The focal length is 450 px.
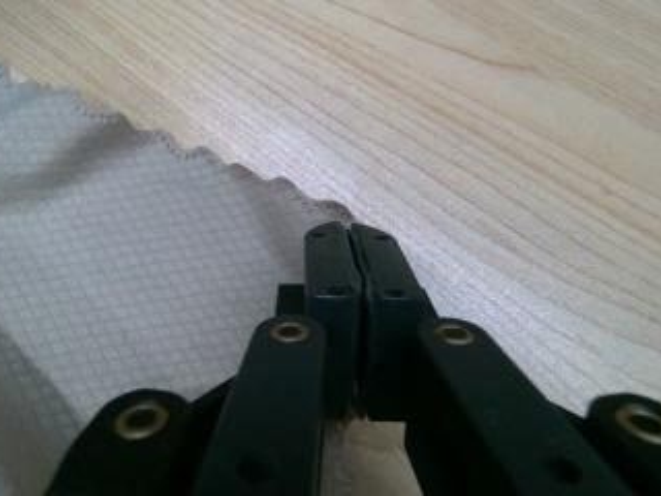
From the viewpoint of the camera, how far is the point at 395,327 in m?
0.076

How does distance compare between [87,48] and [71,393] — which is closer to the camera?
[71,393]

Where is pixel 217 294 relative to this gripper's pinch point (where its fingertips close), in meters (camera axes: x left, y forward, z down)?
(0.027, -0.019, 0.003)

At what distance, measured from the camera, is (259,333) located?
2.72 inches

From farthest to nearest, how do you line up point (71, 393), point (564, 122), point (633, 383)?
point (564, 122) > point (633, 383) > point (71, 393)

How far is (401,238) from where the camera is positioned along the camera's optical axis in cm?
11.8

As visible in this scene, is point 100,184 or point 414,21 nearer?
point 100,184

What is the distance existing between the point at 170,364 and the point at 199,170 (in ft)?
0.148

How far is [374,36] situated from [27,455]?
13.8 centimetres

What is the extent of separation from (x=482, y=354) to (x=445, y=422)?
0.038 feet

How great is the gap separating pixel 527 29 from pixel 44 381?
0.532ft

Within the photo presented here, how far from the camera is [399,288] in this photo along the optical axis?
7.8cm

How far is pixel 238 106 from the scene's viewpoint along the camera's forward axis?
0.127 metres

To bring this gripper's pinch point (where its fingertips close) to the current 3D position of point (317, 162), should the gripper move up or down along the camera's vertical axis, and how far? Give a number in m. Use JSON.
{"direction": "up", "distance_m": 0.030}

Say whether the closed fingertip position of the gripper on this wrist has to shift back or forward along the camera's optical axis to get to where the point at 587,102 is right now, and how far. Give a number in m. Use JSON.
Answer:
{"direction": "forward", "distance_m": 0.023}

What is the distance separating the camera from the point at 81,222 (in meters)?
0.096

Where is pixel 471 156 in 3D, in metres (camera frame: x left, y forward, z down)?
(-0.039, 0.127, -0.026)

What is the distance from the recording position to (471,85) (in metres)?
0.135

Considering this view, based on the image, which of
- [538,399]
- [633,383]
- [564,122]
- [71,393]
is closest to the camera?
[538,399]

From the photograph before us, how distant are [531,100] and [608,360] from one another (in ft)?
0.246

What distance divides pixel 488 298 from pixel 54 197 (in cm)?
10.6

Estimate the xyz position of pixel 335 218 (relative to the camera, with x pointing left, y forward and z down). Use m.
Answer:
(-0.001, 0.112, -0.007)

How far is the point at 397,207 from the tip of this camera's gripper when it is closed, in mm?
24

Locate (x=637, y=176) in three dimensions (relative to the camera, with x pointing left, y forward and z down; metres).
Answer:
(-0.086, 0.129, -0.020)

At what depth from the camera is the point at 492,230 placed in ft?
0.396

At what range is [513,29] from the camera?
0.142 metres
